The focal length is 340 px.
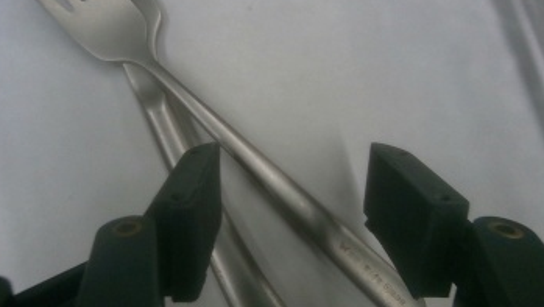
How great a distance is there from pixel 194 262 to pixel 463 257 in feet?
0.17

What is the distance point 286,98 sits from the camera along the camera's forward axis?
123 millimetres

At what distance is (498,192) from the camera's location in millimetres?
124

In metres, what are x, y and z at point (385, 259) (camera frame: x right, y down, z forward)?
(0.039, 0.036, 0.118)

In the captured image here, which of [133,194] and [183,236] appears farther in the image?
[133,194]

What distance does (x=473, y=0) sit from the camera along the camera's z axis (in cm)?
13.0

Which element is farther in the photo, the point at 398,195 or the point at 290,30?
the point at 290,30

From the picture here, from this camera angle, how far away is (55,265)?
113mm

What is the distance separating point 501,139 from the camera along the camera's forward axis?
0.412 ft

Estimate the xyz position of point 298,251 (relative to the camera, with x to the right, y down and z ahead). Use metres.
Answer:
(0.009, 0.034, 0.118)

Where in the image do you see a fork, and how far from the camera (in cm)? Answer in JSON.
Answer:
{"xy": [257, 158], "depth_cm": 11.8}

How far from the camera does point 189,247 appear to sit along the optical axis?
6.7 centimetres

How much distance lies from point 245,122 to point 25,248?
0.284 feet

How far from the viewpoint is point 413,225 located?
74 millimetres

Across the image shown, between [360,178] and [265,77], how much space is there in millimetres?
50

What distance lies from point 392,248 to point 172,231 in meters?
0.05

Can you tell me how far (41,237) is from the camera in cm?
11.4

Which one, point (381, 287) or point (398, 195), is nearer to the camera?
point (398, 195)
